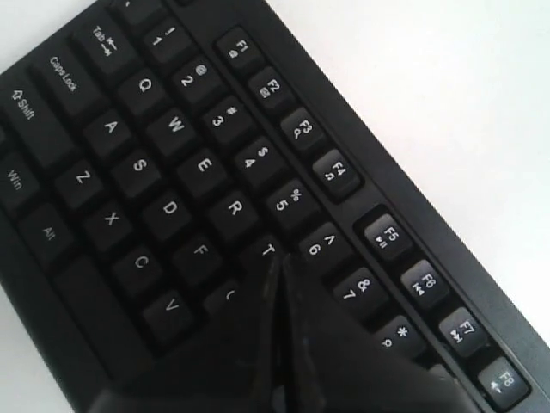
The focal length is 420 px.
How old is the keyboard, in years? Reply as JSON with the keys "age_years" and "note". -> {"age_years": null, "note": "The keyboard's age can't be told from the photo."}
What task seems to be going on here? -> The gripper seems to be reaching over the keyboard, perhaps to press a key, though the photo doesn't make the exact task certain.
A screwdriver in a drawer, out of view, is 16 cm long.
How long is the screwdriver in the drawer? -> 16 cm
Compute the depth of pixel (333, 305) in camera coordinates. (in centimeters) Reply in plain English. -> Roughly 8.7 cm.
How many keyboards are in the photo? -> There is one keyboard.
